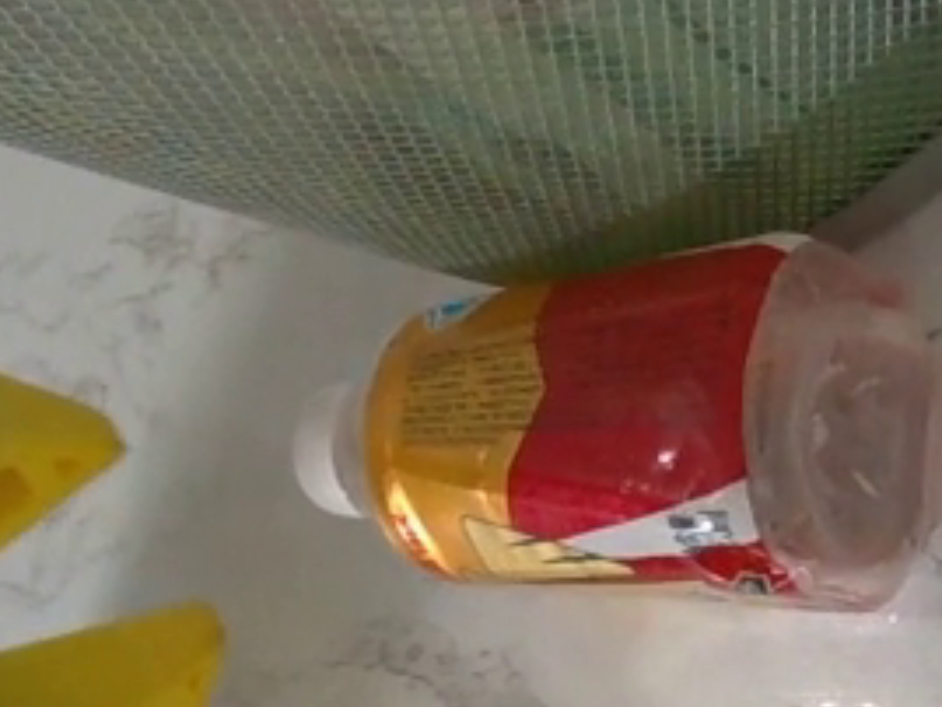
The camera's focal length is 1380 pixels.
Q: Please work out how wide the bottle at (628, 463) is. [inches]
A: 2.0 inches
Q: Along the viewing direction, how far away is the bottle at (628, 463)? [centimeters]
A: 21.6 centimeters
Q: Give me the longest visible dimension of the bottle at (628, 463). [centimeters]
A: 10.3 centimeters
